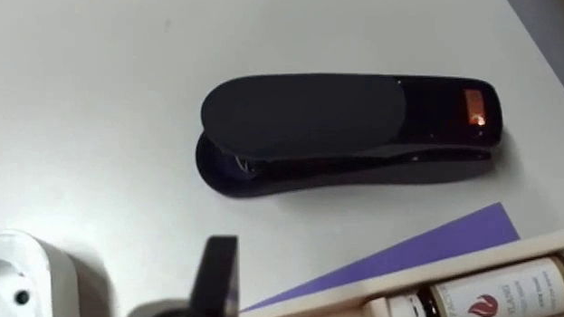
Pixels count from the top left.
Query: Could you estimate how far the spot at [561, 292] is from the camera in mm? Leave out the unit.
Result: 268
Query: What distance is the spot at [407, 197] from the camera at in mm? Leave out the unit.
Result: 309
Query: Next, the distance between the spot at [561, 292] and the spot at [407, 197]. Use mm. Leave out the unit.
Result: 78
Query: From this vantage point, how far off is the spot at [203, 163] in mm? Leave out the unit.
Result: 309
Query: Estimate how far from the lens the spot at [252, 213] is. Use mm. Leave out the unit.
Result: 309
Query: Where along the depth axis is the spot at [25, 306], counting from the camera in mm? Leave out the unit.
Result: 270
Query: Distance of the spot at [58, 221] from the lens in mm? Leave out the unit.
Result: 311
